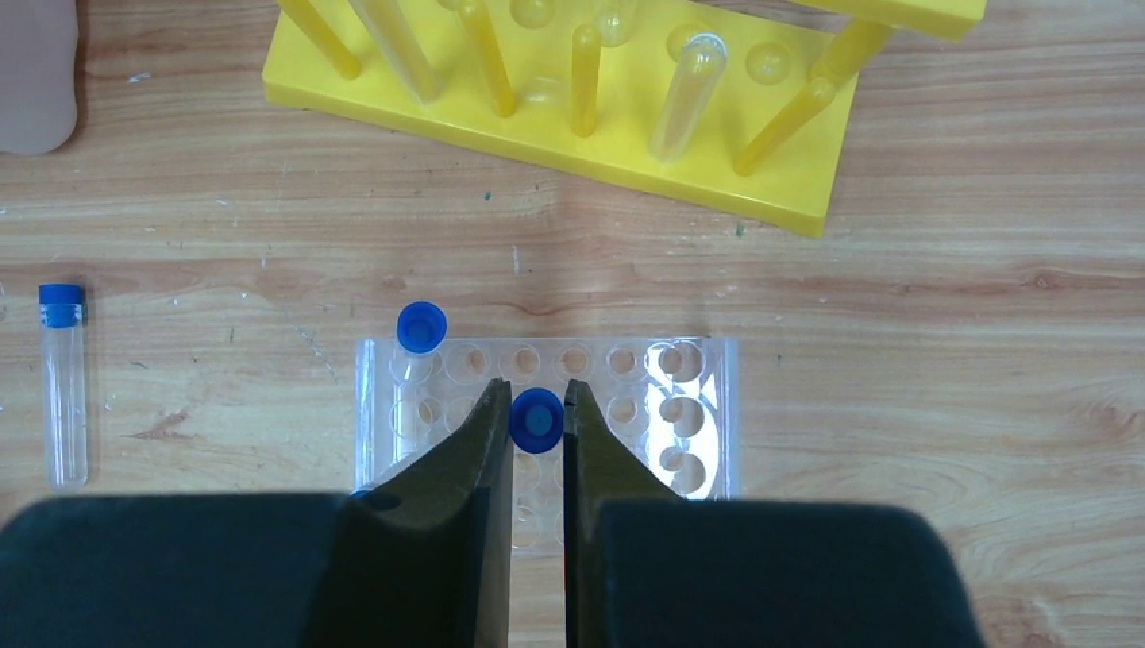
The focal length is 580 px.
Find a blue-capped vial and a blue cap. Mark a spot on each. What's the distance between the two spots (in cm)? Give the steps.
Blue-capped vial: pixel (61, 296), depth ≈ 23.2 cm
Blue cap: pixel (538, 408), depth ≈ 12.8 cm
Offset across the image ≈ 20.0 cm
Depth offset = 23.2 − 12.8 = 10.4 cm
Distance = √(offset across the image² + depth offset²) = √(20.0² + 10.4²) = 22.5 cm
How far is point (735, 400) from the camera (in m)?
0.231
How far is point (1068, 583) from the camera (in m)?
0.225
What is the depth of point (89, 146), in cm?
24.5
